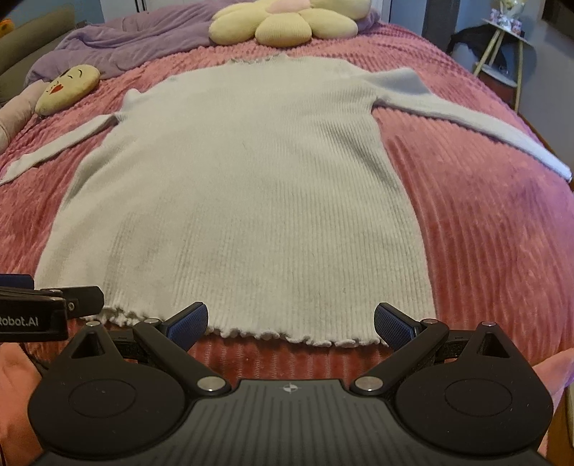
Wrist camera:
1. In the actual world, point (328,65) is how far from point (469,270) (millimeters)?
426 mm
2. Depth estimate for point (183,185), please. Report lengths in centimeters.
24.4 cm
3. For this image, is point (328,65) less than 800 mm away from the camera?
yes
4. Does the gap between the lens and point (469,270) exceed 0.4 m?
no
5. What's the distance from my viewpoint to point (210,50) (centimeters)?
57.7 cm
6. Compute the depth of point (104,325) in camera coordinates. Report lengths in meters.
0.182 m
